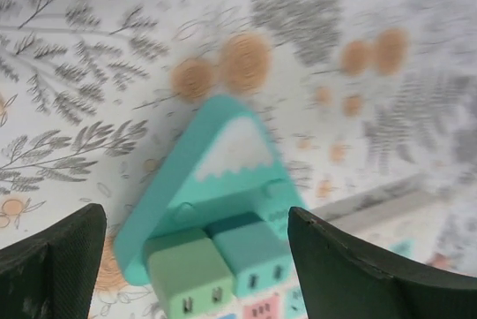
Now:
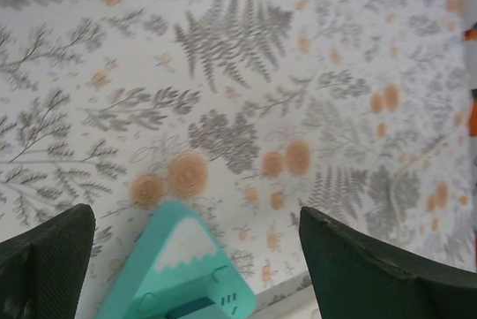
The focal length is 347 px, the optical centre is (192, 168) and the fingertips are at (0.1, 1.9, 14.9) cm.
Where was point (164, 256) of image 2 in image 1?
[208, 162]
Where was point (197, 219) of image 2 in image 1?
[251, 120]
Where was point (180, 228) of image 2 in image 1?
[229, 130]
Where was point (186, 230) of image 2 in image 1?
[237, 133]
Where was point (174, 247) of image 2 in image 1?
[220, 153]
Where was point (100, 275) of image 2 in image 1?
[133, 175]
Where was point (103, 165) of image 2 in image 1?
[139, 41]
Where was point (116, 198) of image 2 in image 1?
[154, 85]
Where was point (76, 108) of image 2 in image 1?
out of view
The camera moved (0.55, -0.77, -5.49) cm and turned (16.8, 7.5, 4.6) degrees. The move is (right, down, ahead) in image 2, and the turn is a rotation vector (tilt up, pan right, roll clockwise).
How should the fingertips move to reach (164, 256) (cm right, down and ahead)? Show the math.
In image 1: (208, 162)
Lens distortion: small
With the camera's turn undone = (208, 162) rotated by (-16.8, -7.5, -4.6) degrees = (166, 267)
Parallax in y = 267 - 256 = 11 px
Pixels from centre = 267 - 168 = 99 px
Depth = (focal length * move down - pixels from centre * move ahead) / parallax = (347 * (-0.77) - 99 * (-5.49)) / 11 = (-267.19 - (-543.51)) / 11 = 276.32 / 11 = 25.1 cm
Right of the camera = (x - centre x) * depth / focal length = (164 - 192) * 25.1 / 347 = -2.0 cm
Down from the camera = (y - centre y) * depth / focal length = (256 - 168) * 25.1 / 347 = 6.4 cm
From the fingertips = (right, down, depth) - fingertips = (-2.0, 6.4, 25.1) - (0.1, 1.9, 14.9) = (-2.1, 4.5, 10.2) cm
Between the fingers? no
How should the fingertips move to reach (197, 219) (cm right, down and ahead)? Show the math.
In image 1: (251, 120)
Lens distortion: small
With the camera's turn undone = (251, 120) rotated by (-16.8, -7.5, -4.6) degrees = (205, 220)
Parallax in x = 205 - 197 = 8 px, too small to triangulate
Estimated depth: about 26.1 cm
Right of the camera = (x - centre x) * depth / focal length = (197 - 192) * 26.1 / 347 = 0.4 cm
Down from the camera = (y - centre y) * depth / focal length = (219 - 168) * 26.1 / 347 = 3.8 cm
From the fingertips = (right, down, depth) - fingertips = (0.4, 3.8, 26.1) - (0.1, 1.9, 14.9) = (0.3, 1.9, 11.2) cm
Between the fingers? no
